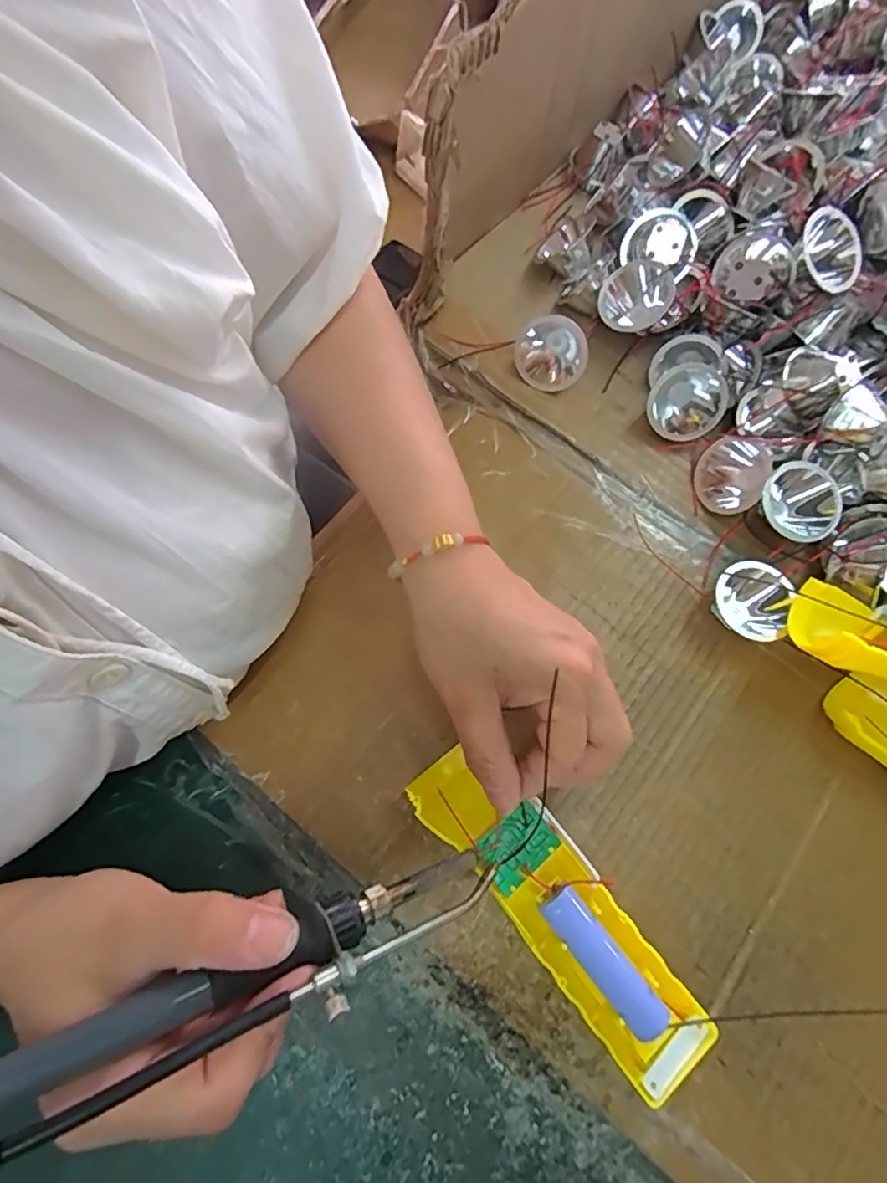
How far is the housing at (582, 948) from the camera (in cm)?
25.5
